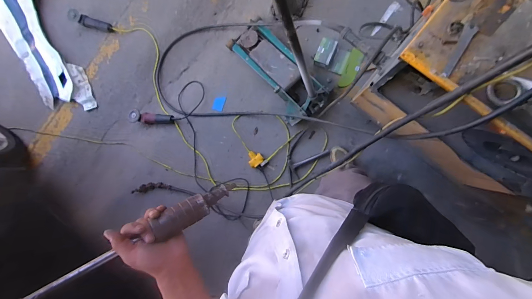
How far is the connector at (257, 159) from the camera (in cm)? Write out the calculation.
Opposite edges: (252, 151), (252, 167)
Physical size ≈ 9.3 cm
Size in the image = 167 − 151 = 16 px
Focal length ≈ 250 px
Distance from the camera = focal length × physical size / size in the image = 250 × 9.3 / 16 = 145.3 cm
